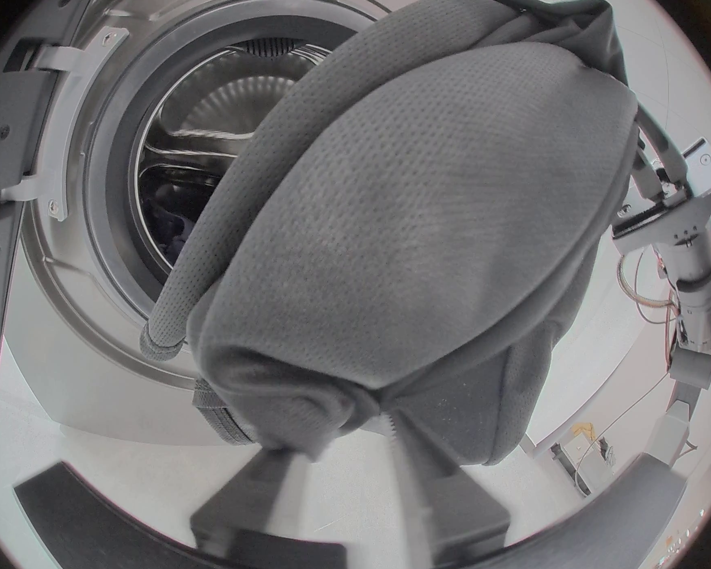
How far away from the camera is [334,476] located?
0.391 meters

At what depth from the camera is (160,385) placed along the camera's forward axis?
0.557 ft

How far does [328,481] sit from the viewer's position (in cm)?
36.9

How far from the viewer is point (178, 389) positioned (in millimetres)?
186

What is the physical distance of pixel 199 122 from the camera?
0.255 meters

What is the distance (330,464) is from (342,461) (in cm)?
4.1

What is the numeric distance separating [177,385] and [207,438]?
0.206 meters

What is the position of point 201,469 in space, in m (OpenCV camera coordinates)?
(-0.274, 0.332, 0.240)

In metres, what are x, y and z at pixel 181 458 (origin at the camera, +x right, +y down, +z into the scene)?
(-0.309, 0.309, 0.230)

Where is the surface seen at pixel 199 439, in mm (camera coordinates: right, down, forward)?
(-281, 280, 267)

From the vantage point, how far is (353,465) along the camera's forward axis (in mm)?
446

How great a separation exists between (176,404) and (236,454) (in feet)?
0.701

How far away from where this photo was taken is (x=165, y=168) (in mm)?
267

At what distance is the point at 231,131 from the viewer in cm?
28.4

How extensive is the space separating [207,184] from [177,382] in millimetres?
341

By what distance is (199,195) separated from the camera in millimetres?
334

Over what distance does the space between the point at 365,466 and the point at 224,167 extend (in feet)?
2.532
